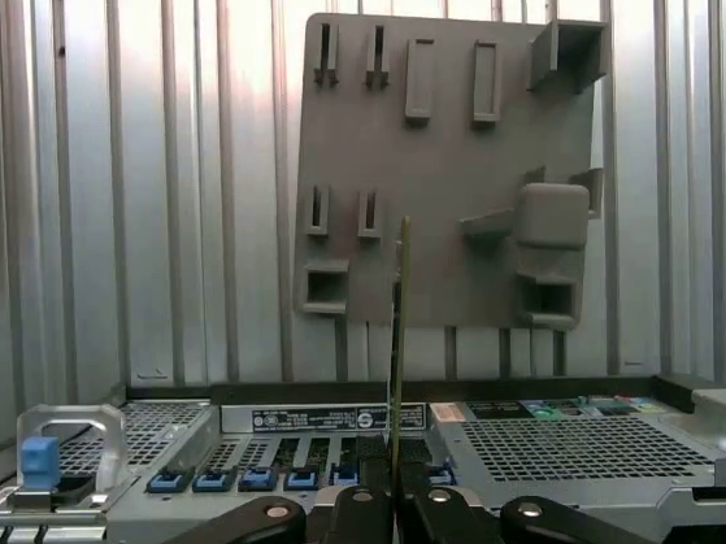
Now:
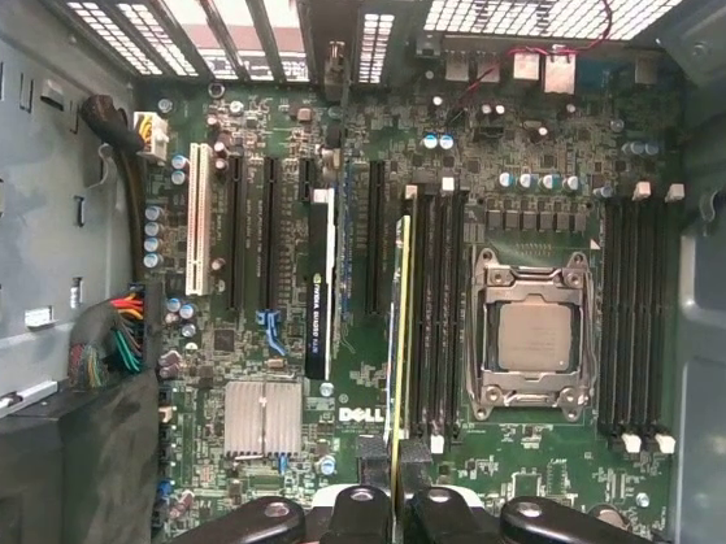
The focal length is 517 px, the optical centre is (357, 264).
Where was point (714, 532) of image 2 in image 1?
out of view
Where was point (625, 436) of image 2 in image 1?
out of view
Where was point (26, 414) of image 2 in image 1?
out of view
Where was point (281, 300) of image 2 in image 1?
out of view
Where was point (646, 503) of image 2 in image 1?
out of view
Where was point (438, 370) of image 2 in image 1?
out of view
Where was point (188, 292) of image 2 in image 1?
out of view
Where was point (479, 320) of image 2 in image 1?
out of view
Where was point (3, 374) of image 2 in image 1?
out of view
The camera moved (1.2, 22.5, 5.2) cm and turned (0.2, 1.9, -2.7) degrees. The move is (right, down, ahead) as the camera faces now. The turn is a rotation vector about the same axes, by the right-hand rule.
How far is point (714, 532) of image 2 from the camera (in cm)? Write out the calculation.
In image 1: out of view, so can't triangulate
Depth by eye ≈ 28.1 cm
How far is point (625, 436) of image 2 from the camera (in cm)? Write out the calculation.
In image 1: out of view, so can't triangulate
Depth by eye ≈ 29.8 cm
